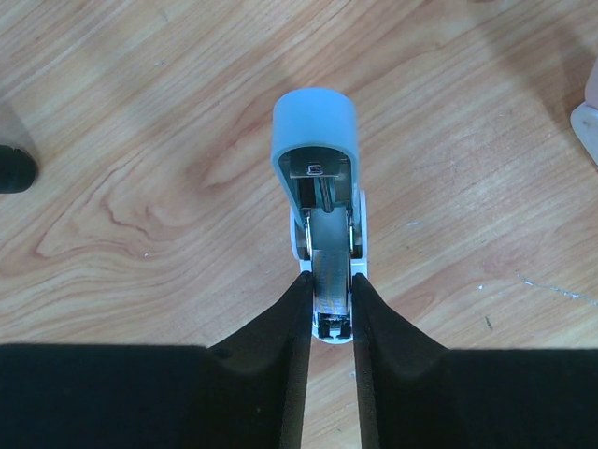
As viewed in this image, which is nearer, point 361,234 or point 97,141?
point 361,234

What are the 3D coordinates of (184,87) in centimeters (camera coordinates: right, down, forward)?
(-4.5, -5.4, 16.4)

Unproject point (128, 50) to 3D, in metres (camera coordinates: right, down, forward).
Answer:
(-0.066, -0.068, 0.164)

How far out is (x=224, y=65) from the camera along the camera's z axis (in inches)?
6.30

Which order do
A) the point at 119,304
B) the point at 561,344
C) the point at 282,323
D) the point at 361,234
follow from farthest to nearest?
the point at 119,304, the point at 561,344, the point at 361,234, the point at 282,323

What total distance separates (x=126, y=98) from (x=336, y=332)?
0.125m

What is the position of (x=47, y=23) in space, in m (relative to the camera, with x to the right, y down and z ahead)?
(-0.098, -0.078, 0.166)

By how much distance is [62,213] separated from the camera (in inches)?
7.20

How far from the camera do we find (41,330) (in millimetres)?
198

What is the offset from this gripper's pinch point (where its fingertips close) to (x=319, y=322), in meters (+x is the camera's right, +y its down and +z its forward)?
(-0.004, 0.017, 0.006)

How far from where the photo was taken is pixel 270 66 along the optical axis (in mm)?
158

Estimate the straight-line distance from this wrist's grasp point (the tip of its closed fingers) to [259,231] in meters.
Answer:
0.041

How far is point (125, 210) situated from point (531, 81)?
172mm

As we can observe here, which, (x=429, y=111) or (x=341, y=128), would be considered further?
(x=429, y=111)

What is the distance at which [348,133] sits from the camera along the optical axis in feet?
0.317

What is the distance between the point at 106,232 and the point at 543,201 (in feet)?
0.604

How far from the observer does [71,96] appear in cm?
17.1

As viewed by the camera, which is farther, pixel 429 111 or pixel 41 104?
pixel 41 104

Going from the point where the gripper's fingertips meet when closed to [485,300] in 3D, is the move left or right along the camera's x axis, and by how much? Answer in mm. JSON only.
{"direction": "right", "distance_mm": 68}

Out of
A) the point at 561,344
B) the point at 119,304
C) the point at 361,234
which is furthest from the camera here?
the point at 119,304

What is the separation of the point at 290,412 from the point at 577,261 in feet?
0.475

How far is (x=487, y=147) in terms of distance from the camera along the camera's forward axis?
0.502 ft

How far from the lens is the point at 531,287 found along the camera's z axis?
0.532ft

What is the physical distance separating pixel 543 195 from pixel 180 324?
6.50 inches

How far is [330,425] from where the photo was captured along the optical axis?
0.621 ft

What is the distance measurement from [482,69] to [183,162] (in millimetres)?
123

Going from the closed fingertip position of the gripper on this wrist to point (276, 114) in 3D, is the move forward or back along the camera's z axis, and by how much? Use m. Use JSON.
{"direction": "back", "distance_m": 0.046}
